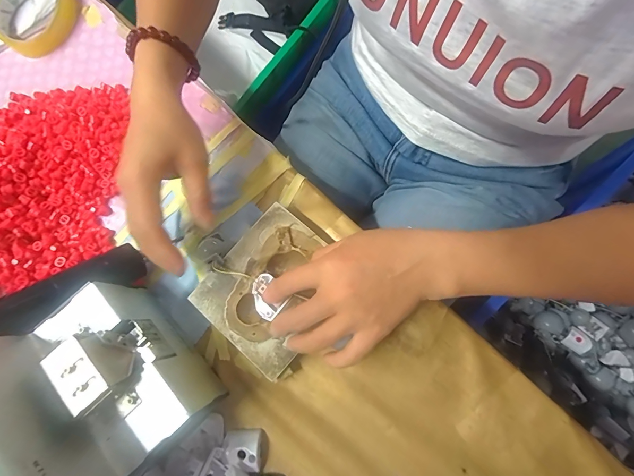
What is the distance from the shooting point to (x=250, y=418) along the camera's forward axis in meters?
0.295

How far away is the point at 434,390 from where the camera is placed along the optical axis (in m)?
0.286

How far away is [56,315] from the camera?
0.822 ft

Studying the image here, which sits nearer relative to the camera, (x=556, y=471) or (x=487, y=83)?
(x=487, y=83)

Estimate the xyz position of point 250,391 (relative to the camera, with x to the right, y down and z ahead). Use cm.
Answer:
(-5.7, 13.3, 29.7)

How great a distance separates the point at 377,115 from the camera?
1.257 feet

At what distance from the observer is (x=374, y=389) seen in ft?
0.947

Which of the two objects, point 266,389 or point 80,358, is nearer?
point 80,358

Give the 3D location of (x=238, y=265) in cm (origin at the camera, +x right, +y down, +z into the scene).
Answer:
(-6.9, 2.4, 29.9)

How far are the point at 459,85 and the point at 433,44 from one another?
0.032 m

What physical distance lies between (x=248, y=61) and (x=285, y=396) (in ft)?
2.292

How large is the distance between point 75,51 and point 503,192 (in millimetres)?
510

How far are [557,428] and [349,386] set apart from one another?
170mm

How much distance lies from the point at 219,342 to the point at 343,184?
21.9cm

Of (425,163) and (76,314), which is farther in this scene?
(425,163)

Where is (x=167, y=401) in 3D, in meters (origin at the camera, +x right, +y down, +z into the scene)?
(-0.101, 0.110, 0.230)

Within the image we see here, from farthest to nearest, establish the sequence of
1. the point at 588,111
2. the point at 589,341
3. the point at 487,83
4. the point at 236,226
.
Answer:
the point at 589,341, the point at 236,226, the point at 487,83, the point at 588,111

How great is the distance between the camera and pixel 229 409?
0.297 metres

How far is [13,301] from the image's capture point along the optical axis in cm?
25.3

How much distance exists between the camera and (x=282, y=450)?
289 mm

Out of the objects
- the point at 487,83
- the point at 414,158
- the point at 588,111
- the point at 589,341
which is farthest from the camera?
the point at 589,341

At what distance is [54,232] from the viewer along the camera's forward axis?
342mm
